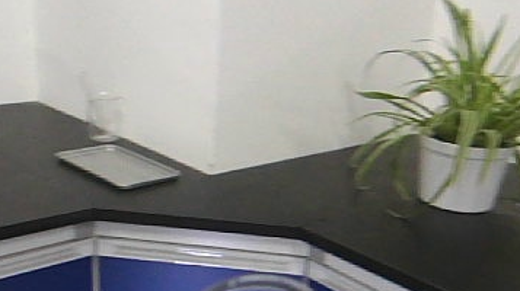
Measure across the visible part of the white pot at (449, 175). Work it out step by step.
Actual size ≈ 14.1 cm
Opposite edges: (420, 171), (500, 183)
Size in the image = sqrt((500 - 420)^2 + (183 - 171)^2) = 81 px
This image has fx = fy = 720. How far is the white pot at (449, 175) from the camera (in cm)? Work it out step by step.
Depth = focal length * actual size / size in the image = 720 * 14.1 / 81 = 125.3 cm
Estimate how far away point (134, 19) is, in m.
1.468
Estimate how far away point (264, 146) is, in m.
1.480
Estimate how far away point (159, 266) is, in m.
1.269
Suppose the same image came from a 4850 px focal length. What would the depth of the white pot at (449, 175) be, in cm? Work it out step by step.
Depth = focal length * actual size / size in the image = 4850 * 14.1 / 81 = 844.3 cm
